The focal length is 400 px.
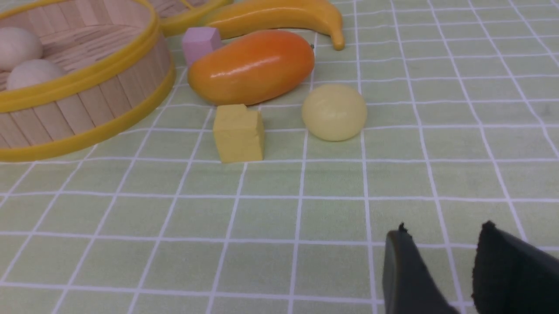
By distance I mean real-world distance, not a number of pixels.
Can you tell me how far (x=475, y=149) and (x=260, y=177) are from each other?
17.2cm

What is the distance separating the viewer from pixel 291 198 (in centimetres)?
29.6

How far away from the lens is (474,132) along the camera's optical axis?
327mm

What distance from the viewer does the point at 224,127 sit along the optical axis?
311mm

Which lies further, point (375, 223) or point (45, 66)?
point (45, 66)

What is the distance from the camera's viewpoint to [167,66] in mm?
422

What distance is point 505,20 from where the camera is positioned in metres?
0.465

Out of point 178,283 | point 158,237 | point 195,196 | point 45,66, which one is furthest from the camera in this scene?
point 45,66

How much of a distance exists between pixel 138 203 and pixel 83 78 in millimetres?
118

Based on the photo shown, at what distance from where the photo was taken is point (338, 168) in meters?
0.314

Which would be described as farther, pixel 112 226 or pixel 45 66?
pixel 45 66

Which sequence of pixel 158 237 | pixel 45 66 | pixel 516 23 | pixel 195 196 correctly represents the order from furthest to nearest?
pixel 516 23 > pixel 45 66 > pixel 195 196 > pixel 158 237

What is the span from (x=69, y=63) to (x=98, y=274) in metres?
0.269

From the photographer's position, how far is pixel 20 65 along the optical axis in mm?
349

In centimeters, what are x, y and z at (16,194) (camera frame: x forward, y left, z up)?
(33.3, 22.7, -2.5)

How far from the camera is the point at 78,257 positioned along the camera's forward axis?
0.277 meters

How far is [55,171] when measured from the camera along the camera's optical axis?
0.349 meters

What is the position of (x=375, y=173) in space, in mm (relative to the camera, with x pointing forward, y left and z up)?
(306, -68, -7)

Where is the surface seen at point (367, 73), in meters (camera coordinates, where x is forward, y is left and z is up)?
(0.412, -0.083, 0.094)

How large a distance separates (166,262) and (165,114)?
0.574ft

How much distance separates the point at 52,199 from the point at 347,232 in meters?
0.238

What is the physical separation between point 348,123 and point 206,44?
0.195m

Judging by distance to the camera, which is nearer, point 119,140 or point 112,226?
point 112,226
